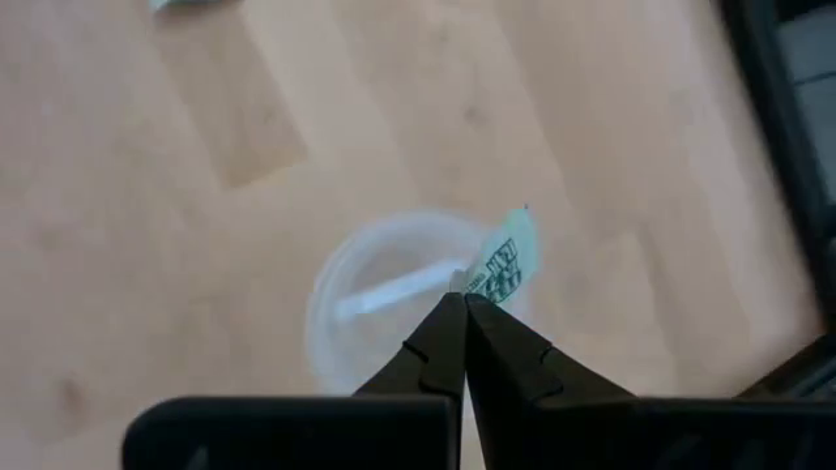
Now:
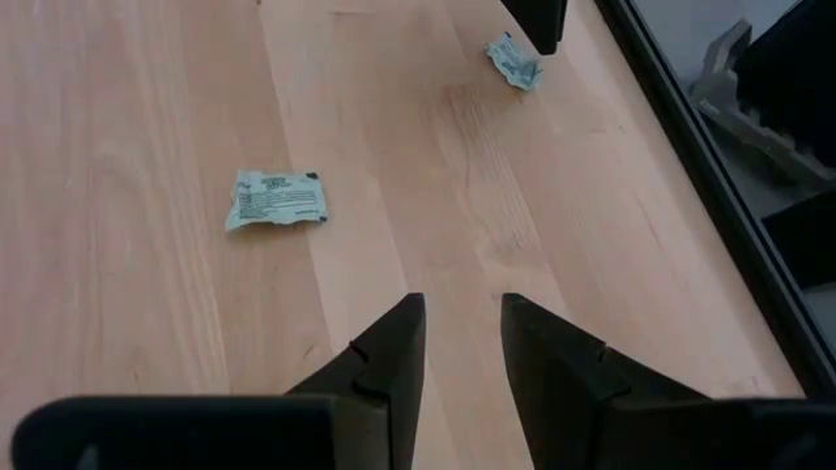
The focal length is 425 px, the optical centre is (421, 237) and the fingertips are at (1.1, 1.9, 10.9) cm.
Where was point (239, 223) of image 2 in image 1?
[164, 1]
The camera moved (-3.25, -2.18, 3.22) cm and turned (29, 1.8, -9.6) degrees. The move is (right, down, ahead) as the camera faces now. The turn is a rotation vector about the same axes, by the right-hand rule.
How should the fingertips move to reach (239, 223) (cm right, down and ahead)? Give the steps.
Same point in image 1: (164, 1)
Lens distortion: too large to triangulate
Depth ≈ 20.6 cm
Right of the camera = (x - centre x) · depth / focal length = (239 - 421) · 20.6 / 425 = -8.8 cm
Down from the camera = (y - centre y) · depth / focal length = (223 - 237) · 20.6 / 425 = -0.7 cm
From the fingertips = (right, down, depth) - fingertips = (-8.8, -0.7, 20.6) - (1.1, 1.9, 10.9) = (-9.9, -2.6, 9.7) cm
Would the fingertips close on that exact spot? no
